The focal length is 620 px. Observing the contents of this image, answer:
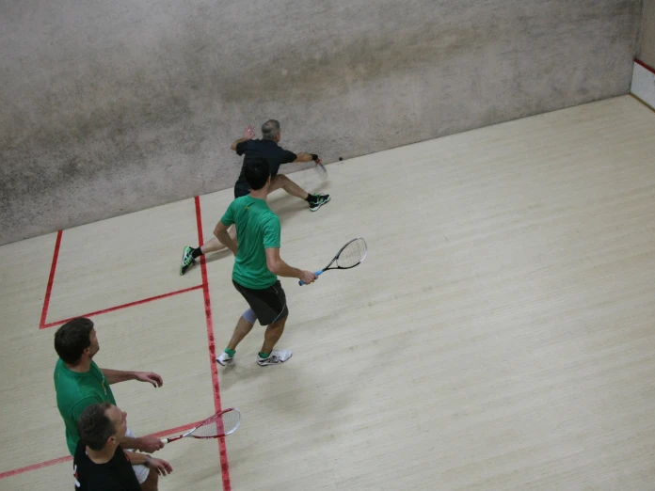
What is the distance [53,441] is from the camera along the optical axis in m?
3.64

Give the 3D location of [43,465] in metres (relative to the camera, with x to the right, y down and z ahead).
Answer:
(-1.58, 1.22, 3.50)

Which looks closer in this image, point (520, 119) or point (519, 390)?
point (519, 390)

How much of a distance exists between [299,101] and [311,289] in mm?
1742

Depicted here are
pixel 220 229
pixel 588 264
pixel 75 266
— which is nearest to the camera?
pixel 220 229

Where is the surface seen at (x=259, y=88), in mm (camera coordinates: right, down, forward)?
(-550, -1265, 5048)

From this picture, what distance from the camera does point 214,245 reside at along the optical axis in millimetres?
4584

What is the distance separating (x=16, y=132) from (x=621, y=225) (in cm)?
457

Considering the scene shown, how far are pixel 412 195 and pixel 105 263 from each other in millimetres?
2457

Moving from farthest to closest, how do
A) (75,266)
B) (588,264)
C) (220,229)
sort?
(75,266) → (588,264) → (220,229)

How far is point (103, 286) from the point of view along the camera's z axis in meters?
4.67

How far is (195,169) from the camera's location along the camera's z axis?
5308 mm

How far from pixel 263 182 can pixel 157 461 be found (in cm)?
139

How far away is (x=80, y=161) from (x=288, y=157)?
181 cm

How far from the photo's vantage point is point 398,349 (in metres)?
3.73

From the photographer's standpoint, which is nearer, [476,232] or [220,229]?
[220,229]

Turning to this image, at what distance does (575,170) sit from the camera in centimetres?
485

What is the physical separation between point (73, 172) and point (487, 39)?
359 cm

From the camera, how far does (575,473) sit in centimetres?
298

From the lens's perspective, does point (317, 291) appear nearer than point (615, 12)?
Yes

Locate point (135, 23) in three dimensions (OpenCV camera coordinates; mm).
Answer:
(-1426, -1651, 4676)

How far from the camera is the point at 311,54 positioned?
4.99 metres

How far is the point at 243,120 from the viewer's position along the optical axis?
5.15m
